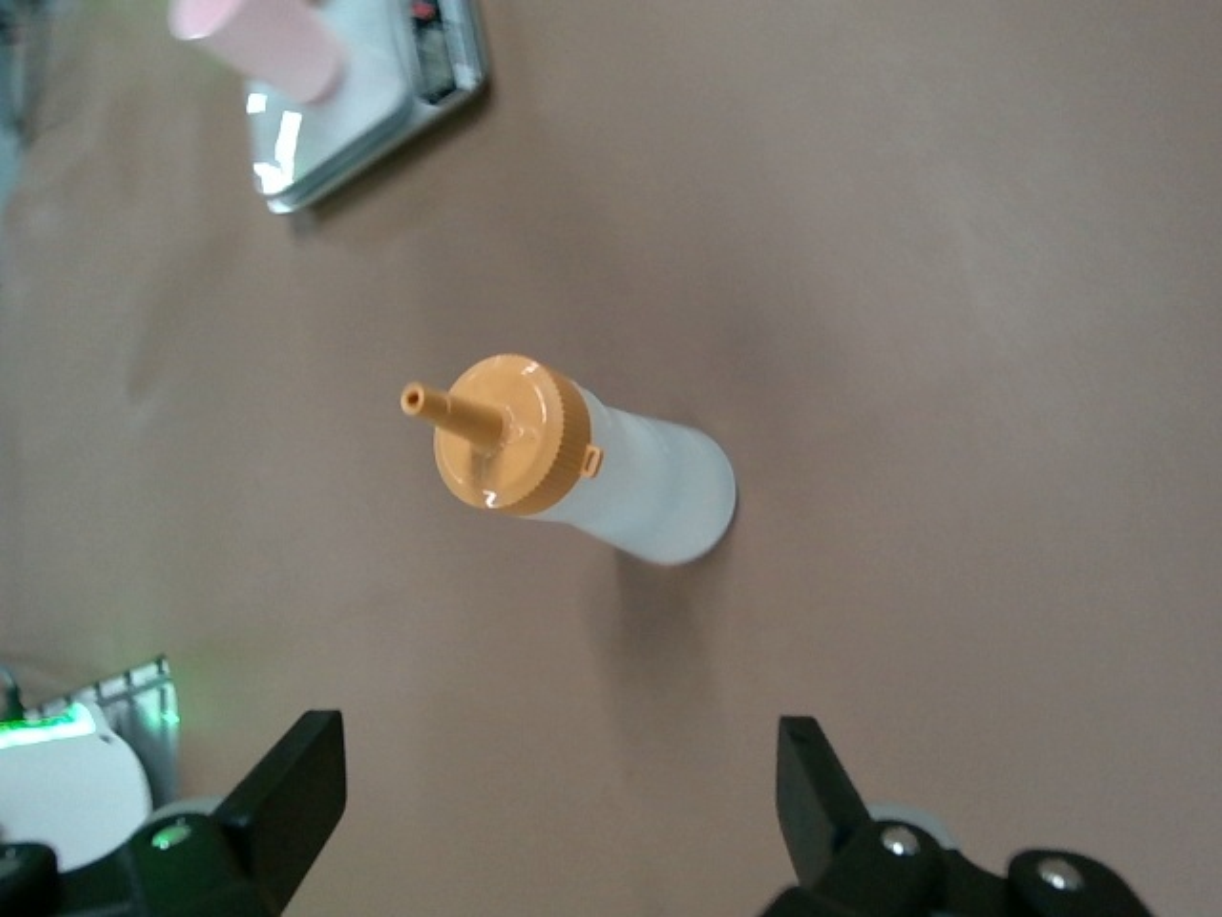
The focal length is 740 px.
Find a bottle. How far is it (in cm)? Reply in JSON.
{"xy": [527, 444], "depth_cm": 23.3}
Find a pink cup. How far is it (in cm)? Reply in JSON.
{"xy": [273, 39], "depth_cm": 48.3}
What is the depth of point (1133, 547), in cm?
28.6
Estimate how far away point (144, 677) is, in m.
0.556
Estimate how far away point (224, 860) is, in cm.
10.3
